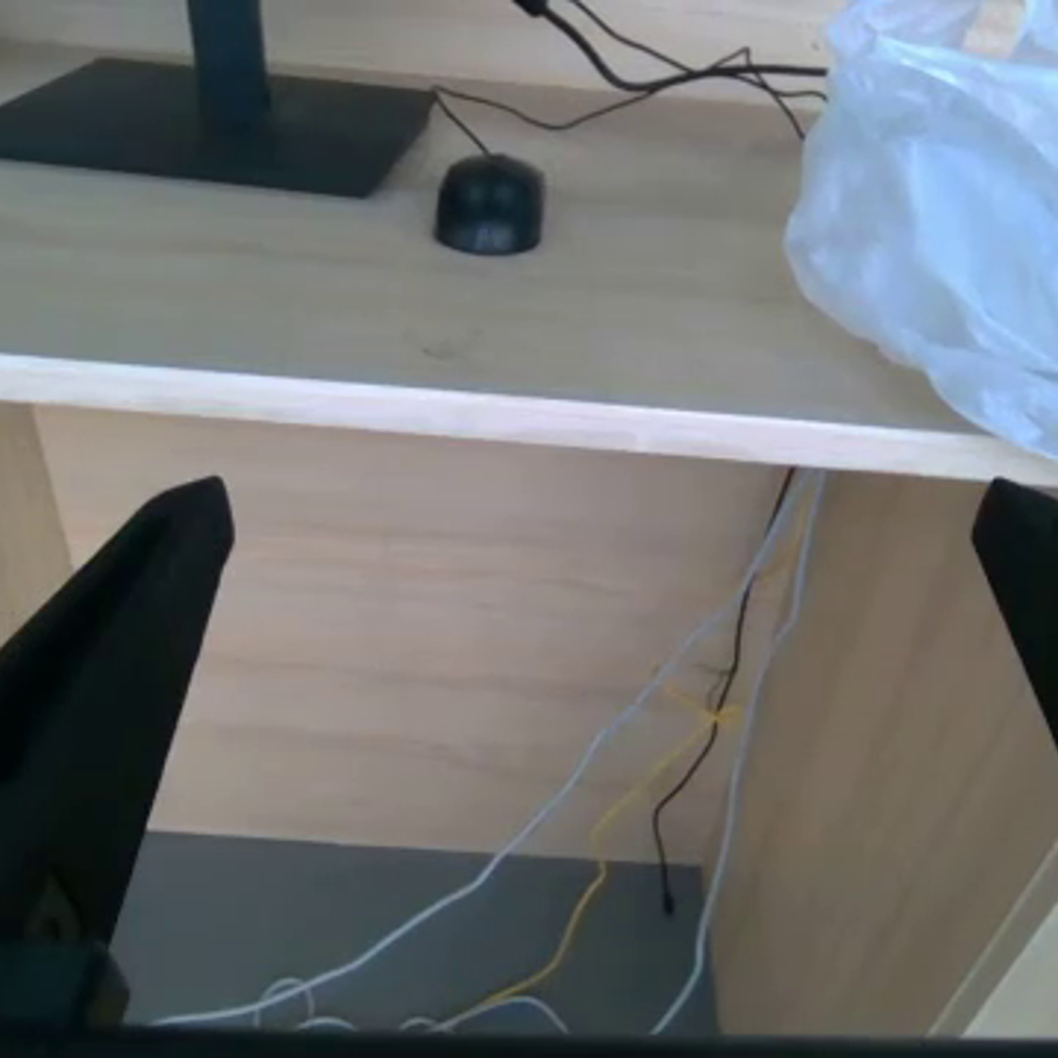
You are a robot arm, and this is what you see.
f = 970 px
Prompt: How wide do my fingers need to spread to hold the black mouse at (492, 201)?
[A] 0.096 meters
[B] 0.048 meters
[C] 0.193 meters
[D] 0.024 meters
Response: [B] 0.048 meters

